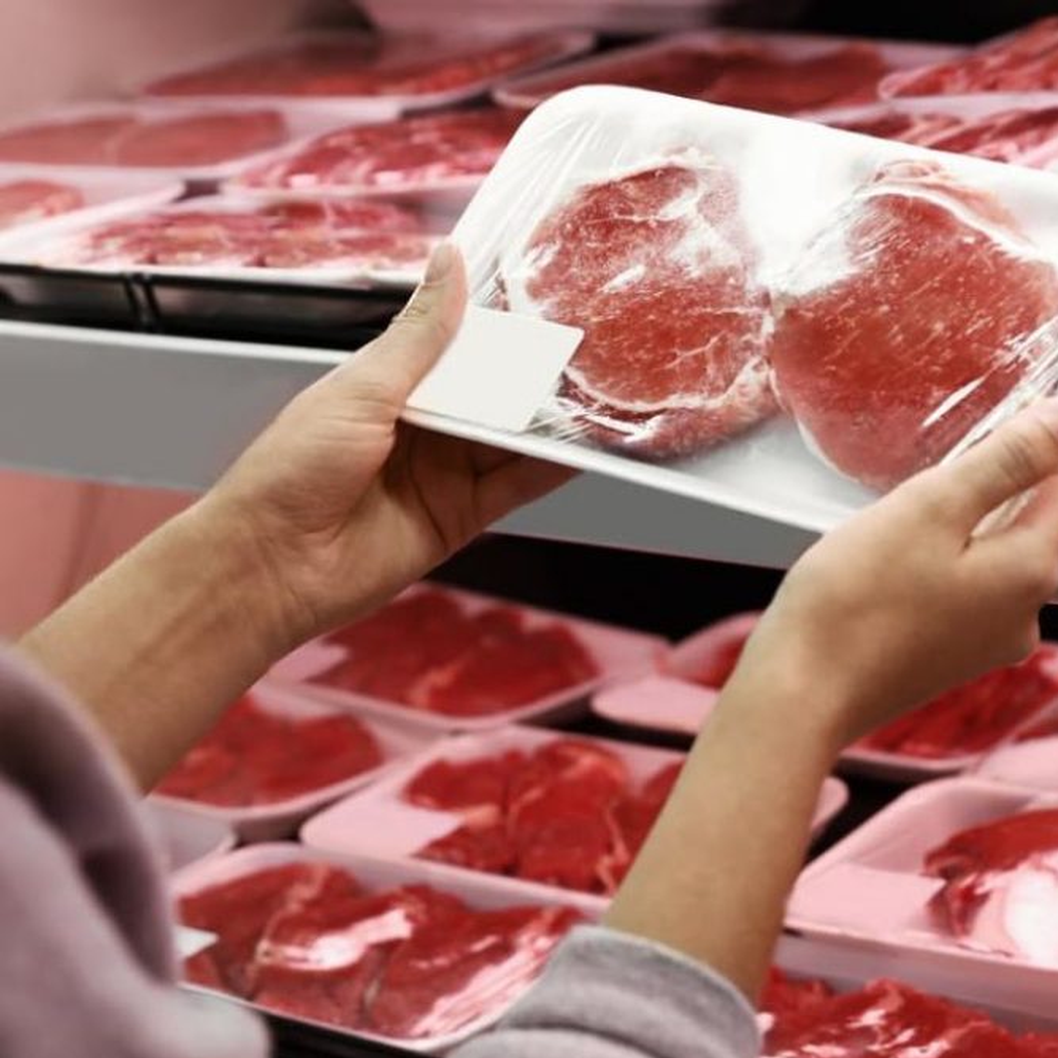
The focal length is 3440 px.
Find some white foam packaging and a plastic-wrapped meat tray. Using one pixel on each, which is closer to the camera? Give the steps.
White foam packaging: pixel (785, 275), depth ≈ 125.1 cm
Plastic-wrapped meat tray: pixel (521, 811), depth ≈ 166.9 cm
Compare the depths: 125.1 < 166.9
Closer to the camera: white foam packaging
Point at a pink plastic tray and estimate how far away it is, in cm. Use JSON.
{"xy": [421, 828], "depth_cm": 167.4}
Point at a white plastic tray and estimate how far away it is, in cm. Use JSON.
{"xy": [998, 803], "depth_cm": 159.7}
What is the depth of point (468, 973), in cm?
153.8
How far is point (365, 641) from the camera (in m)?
1.888
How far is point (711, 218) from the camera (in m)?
1.276
